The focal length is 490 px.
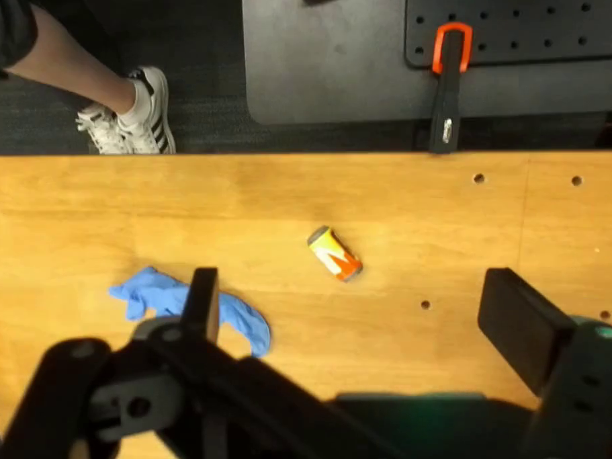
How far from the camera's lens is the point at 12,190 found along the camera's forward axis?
0.523 meters

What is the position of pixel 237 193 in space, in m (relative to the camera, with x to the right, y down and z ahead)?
(-0.070, -0.036, 0.494)

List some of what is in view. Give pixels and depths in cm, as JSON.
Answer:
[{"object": "blue glove", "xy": [156, 295], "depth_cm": 51.2}, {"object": "small tube", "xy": [334, 254], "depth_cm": 46.8}]

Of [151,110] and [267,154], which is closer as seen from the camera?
[267,154]

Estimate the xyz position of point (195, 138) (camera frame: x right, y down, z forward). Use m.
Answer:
(-0.279, -0.228, 1.218)

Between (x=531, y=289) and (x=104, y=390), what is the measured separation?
4.56 inches

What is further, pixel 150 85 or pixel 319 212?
pixel 150 85

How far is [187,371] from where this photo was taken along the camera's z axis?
0.325ft

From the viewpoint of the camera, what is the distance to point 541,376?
5.27 inches

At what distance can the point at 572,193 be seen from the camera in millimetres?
460

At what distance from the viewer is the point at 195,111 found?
1203 mm

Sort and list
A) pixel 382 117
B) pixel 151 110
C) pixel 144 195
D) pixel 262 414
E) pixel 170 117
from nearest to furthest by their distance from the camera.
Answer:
pixel 262 414 → pixel 382 117 → pixel 144 195 → pixel 151 110 → pixel 170 117

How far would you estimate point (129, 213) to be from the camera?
1.681 feet

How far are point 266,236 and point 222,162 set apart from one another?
0.087m

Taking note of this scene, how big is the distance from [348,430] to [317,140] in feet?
3.691

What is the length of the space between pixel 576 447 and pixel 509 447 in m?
0.012

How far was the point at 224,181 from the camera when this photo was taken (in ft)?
1.614

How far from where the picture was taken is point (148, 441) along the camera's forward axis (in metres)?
0.579
